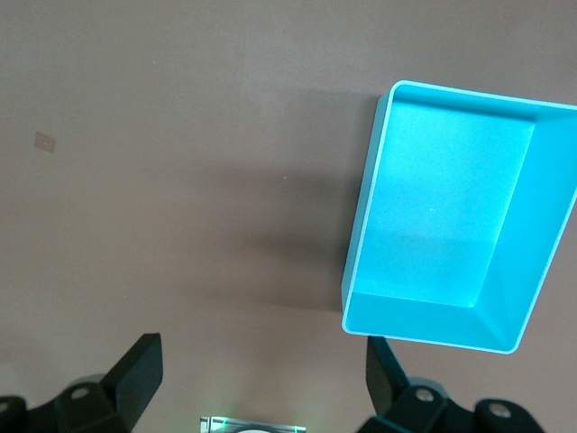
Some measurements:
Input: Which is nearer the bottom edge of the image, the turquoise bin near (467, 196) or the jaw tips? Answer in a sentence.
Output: The jaw tips are nearer the bottom of the image than the turquoise bin near (467, 196).
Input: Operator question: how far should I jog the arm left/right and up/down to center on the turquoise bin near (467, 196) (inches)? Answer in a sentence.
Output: The planar move that aligns the end effector with the turquoise bin near (467, 196) is 10.7 inches right and 2.0 inches up.
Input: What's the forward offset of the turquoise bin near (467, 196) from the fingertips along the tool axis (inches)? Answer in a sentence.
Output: To be level with the turquoise bin near (467, 196), the gripper must still advance 13.7 inches.
